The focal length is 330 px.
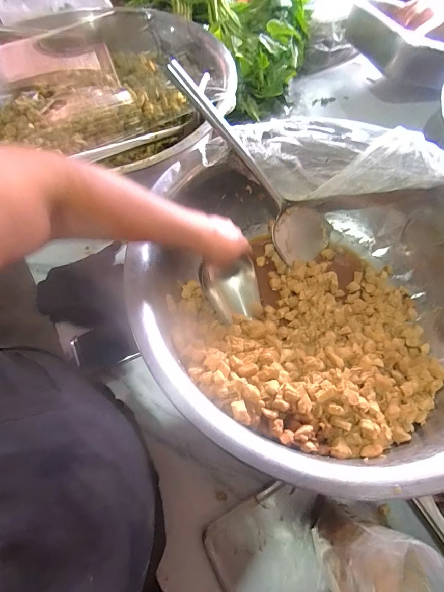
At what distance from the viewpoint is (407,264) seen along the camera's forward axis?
618 millimetres

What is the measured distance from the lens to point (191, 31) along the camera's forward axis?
0.726m

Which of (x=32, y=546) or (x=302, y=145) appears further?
(x=302, y=145)

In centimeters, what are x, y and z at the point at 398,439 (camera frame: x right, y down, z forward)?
(22.5, 18.4, 42.8)

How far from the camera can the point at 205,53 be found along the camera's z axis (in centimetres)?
70.7

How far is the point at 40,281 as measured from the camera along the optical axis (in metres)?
0.627

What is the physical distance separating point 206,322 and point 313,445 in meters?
0.235

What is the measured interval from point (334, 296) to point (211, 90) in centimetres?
46.1

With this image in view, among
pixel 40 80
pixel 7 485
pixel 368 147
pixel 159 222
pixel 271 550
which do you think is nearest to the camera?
pixel 7 485

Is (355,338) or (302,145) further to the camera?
(302,145)

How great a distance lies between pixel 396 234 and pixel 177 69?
1.537 feet

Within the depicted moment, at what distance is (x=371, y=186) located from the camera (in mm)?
567

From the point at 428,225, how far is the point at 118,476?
60.2 cm

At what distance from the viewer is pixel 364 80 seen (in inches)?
39.27

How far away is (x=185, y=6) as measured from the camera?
2.723 ft

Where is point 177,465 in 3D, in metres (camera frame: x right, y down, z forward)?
(-0.065, 0.248, 0.491)

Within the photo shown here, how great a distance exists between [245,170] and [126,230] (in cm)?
30.9

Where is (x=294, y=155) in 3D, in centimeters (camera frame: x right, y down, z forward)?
(12.2, -23.6, 56.2)

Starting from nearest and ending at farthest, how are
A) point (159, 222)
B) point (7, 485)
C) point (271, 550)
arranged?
point (7, 485), point (159, 222), point (271, 550)

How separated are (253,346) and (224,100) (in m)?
0.470

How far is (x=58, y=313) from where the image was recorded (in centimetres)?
59.6

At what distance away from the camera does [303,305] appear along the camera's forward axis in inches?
22.96

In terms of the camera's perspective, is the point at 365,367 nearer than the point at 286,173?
Yes
